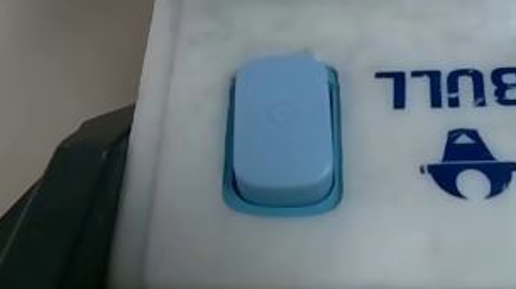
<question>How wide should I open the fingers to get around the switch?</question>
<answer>roughly 1.1 centimetres</answer>
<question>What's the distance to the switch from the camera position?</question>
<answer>Estimated at 7.5 centimetres.</answer>
